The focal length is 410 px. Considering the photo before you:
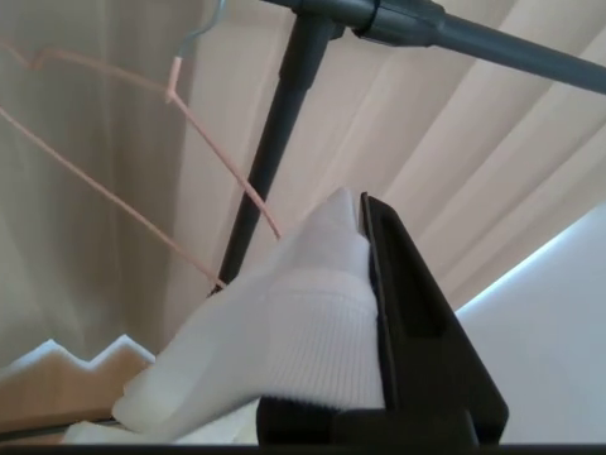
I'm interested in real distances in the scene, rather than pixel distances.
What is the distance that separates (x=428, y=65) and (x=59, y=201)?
1.993 feet

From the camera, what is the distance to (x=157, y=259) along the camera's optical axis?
871mm

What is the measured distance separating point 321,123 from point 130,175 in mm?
325

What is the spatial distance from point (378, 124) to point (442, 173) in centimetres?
20.7

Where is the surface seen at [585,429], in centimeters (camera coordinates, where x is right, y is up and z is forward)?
(73.5, -52.4, 102.4)

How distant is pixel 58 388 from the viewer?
3.716 feet

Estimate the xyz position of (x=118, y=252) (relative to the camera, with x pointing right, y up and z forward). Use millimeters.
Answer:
(-385, -52, 888)

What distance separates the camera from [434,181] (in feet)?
2.68

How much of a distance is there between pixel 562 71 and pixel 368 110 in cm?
36.3

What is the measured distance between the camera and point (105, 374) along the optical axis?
118.5 cm

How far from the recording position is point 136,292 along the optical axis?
1009mm

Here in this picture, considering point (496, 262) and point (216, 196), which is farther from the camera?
point (496, 262)

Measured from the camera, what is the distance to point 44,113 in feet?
1.79

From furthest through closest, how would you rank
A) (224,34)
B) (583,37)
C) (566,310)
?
1. (566,310)
2. (583,37)
3. (224,34)

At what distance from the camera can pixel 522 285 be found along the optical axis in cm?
122.6

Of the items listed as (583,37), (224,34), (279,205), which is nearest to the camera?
(224,34)

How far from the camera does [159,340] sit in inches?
45.72

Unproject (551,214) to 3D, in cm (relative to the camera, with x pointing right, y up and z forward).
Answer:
(63.5, 3.4, 101.7)

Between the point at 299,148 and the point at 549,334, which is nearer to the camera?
the point at 299,148

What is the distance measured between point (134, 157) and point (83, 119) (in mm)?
93

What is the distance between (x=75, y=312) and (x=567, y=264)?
1.25 meters

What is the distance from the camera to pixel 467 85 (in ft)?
2.06

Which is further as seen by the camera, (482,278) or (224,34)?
(482,278)
